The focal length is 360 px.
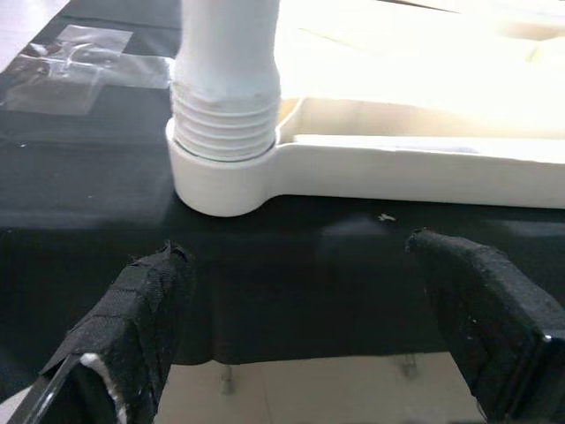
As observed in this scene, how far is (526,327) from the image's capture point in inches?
2.40

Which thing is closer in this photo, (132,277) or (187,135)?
(132,277)

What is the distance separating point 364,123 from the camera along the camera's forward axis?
0.757 ft

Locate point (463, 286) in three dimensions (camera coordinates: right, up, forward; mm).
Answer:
(40, -16, 79)

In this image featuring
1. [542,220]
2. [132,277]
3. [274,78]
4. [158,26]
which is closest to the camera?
[132,277]

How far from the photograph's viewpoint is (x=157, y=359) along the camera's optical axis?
0.076 meters

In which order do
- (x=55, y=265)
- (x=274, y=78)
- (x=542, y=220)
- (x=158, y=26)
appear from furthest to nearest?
(x=158, y=26)
(x=542, y=220)
(x=55, y=265)
(x=274, y=78)

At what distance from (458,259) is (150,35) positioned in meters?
0.369

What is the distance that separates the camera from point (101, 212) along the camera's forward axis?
0.192 m

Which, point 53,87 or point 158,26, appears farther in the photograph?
point 158,26

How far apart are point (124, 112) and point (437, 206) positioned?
8.87 inches

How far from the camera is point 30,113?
0.242m

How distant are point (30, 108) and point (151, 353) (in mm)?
248

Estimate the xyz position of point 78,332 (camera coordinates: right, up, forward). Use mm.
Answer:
(-36, -21, 63)

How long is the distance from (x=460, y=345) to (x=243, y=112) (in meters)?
0.124

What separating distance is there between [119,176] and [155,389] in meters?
0.164

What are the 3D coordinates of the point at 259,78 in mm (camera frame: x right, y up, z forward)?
(-10, 59, 156)

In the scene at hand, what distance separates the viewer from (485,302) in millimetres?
71

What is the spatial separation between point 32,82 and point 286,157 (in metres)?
0.215

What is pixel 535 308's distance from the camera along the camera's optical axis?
2.47 inches

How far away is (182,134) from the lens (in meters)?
0.174

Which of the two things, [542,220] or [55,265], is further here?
[542,220]

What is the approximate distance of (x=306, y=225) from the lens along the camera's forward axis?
0.205 meters
